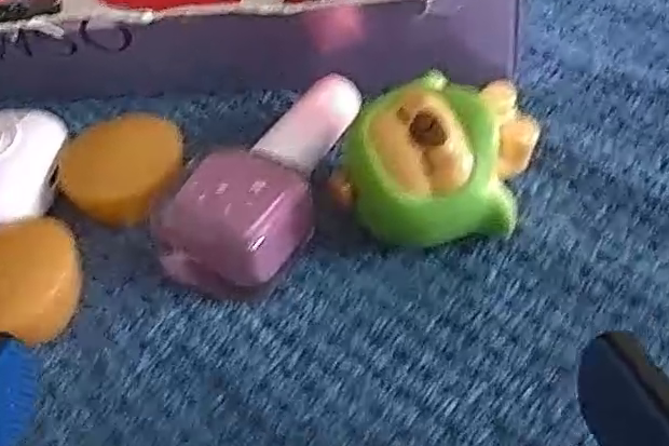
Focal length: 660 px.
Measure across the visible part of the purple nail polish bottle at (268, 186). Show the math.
Actual size ≈ 3.1 cm
Edge pixels: (225, 150), (313, 223)
Size in pixels = sqrt((313 - 225)^2 + (223 - 150)^2) = 114 px
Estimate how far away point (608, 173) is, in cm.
17.8
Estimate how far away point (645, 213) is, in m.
0.164
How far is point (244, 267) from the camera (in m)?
0.155
